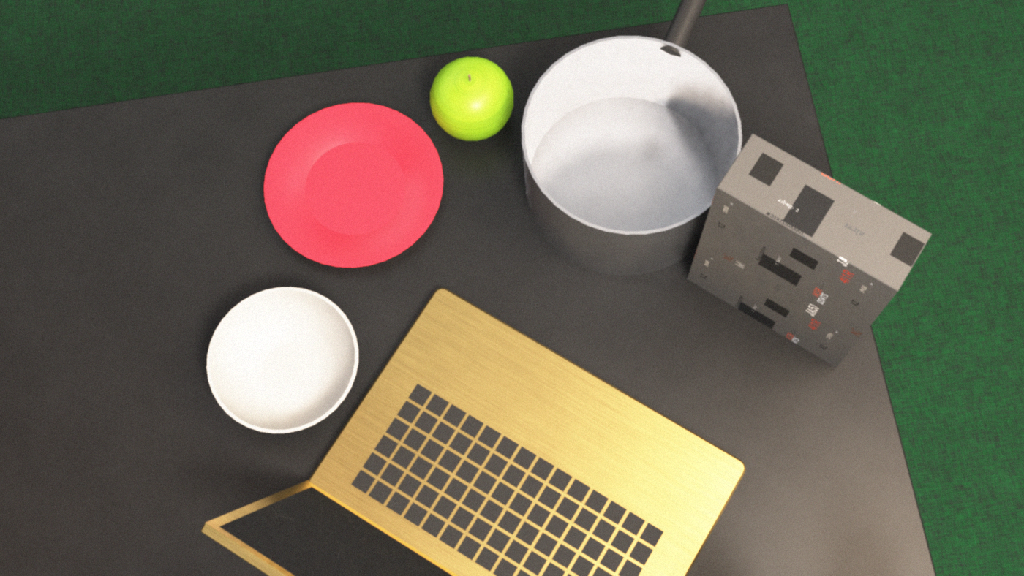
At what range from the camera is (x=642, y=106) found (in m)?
1.300

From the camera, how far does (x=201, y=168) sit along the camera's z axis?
1.292 meters

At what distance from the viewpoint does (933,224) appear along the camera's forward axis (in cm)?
209.6

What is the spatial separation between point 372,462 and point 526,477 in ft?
0.463

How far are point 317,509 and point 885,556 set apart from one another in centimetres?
50.6

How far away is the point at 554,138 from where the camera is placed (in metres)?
1.290

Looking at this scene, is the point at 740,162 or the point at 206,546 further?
the point at 206,546

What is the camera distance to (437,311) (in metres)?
1.224

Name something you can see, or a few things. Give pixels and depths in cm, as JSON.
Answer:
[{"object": "laptop", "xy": [491, 471], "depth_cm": 117.2}, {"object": "plate", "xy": [353, 185], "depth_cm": 127.8}]

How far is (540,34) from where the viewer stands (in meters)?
2.226

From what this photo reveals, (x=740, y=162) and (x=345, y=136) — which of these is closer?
(x=740, y=162)

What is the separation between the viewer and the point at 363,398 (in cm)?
119.9

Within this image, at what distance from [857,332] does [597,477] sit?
264 millimetres

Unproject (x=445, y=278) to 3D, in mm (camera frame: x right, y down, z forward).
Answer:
(-64, -9, 1248)

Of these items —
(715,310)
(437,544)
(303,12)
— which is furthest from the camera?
(303,12)

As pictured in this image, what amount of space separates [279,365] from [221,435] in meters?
0.084

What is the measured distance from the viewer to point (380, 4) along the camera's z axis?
88.67 inches

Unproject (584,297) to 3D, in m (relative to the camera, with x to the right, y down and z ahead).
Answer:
(0.070, 0.009, 1.239)
